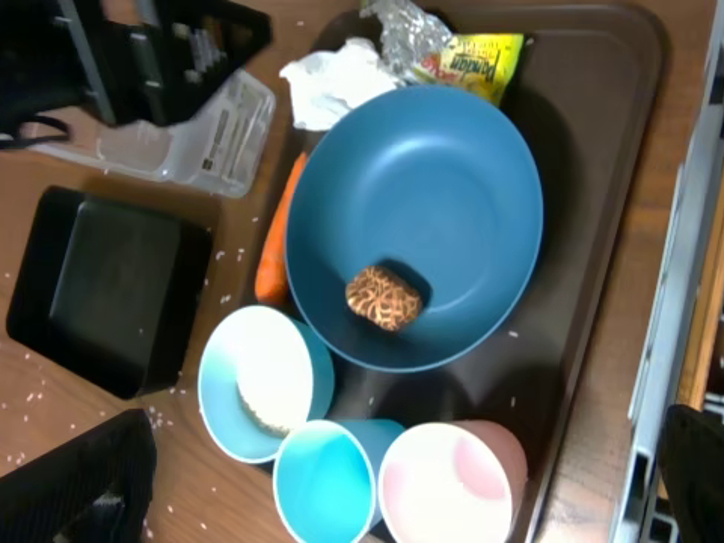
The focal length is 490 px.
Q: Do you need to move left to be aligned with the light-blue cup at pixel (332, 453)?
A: Yes.
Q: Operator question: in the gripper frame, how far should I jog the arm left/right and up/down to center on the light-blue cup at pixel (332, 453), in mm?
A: 55 millimeters left, then 184 millimeters down.
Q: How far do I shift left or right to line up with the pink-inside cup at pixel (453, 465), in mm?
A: 23 millimeters right.
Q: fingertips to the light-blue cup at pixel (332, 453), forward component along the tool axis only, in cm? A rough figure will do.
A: Roughly 18 centimeters.
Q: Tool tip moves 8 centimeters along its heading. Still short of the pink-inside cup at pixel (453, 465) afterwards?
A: Yes.
